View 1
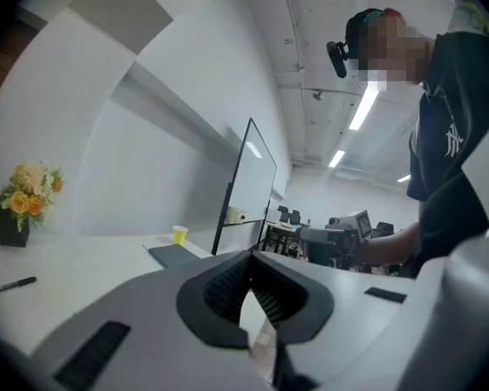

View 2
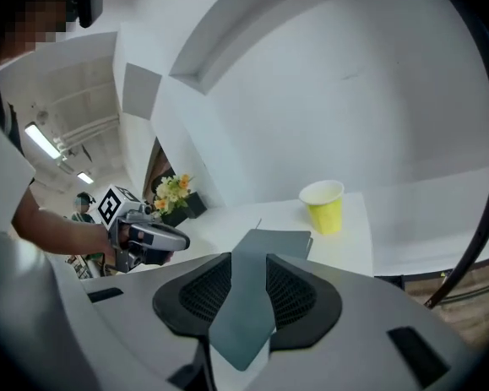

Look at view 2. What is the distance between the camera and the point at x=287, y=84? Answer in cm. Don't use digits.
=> Thirty-four centimetres.
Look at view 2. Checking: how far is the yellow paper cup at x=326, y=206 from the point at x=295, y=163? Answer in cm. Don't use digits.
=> Thirty-six centimetres.
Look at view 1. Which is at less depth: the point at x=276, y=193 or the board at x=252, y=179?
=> The board at x=252, y=179.
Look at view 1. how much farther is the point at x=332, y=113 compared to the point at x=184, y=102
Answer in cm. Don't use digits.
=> One hundred sixty-one centimetres.
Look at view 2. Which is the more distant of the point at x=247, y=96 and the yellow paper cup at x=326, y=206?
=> The point at x=247, y=96.
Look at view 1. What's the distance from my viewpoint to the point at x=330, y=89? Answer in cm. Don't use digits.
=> One hundred fifty-three centimetres.
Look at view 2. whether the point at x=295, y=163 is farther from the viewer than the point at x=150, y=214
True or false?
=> True.
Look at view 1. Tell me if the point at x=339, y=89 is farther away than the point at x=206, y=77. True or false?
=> True.
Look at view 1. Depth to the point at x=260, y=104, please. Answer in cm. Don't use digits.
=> One hundred forty centimetres.
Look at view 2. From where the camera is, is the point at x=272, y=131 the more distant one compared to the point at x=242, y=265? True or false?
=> True.
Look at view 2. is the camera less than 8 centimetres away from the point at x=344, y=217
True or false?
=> False.
